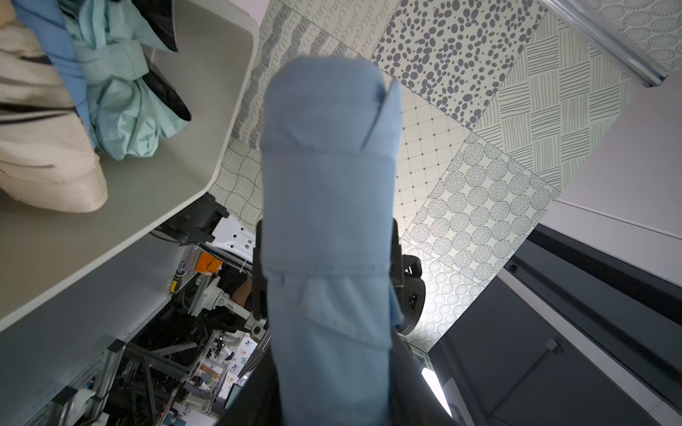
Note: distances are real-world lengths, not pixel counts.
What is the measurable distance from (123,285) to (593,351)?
8.161 ft

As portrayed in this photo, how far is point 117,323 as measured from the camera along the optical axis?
59.3 centimetres

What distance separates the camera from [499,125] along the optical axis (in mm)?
673

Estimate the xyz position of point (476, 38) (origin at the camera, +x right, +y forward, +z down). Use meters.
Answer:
(0.369, 0.626, -0.415)

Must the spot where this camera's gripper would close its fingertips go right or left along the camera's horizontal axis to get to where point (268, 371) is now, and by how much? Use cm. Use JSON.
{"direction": "left", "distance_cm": 2.1}

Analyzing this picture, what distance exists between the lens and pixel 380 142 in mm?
60

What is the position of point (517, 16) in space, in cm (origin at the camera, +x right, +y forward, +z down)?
(46.6, 61.2, -45.9)

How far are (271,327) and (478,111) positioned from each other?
782 mm

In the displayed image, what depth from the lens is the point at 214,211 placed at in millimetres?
409

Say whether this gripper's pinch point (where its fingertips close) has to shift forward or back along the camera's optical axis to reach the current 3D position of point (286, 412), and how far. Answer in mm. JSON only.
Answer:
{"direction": "back", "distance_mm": 28}

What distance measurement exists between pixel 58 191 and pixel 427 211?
29.36 inches

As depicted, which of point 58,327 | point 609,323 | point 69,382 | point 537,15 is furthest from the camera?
point 609,323

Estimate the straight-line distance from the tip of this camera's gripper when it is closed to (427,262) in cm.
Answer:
76.2

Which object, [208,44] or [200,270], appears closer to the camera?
[208,44]

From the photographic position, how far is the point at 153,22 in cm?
24.6

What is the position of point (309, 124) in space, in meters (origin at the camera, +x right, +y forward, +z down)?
(-0.006, 0.056, -0.018)

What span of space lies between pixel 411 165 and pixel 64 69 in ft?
2.230

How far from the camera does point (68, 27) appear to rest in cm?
18.2

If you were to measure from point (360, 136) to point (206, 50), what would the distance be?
310mm

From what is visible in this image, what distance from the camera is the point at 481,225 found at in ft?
2.444

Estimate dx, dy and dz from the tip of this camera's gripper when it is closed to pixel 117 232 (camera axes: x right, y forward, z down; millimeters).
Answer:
(-202, 126, -29)

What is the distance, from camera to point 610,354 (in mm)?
1534

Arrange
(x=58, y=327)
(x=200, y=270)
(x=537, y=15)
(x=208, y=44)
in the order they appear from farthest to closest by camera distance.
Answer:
(x=200, y=270)
(x=537, y=15)
(x=58, y=327)
(x=208, y=44)

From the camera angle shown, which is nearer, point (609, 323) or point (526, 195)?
point (526, 195)

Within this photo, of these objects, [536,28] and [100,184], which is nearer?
[100,184]

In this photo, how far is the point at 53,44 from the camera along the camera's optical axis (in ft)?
0.564

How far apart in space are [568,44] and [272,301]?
93.9 cm
